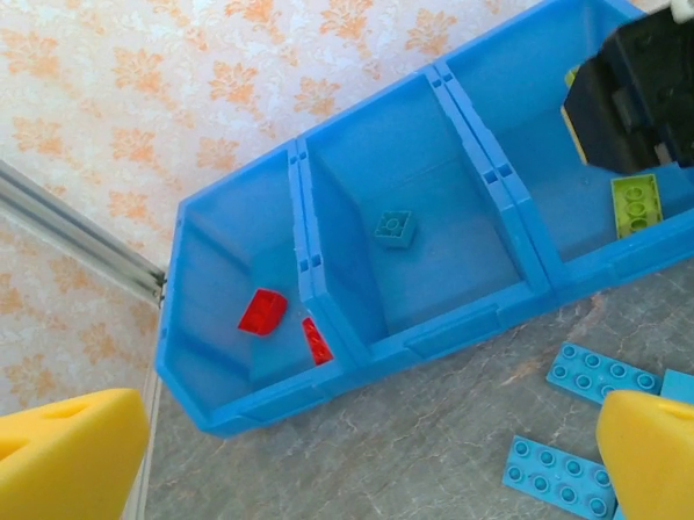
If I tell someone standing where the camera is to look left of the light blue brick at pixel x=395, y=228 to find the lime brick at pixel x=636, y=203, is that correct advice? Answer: No.
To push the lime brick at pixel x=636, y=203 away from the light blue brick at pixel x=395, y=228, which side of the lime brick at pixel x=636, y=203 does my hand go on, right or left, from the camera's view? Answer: Left.
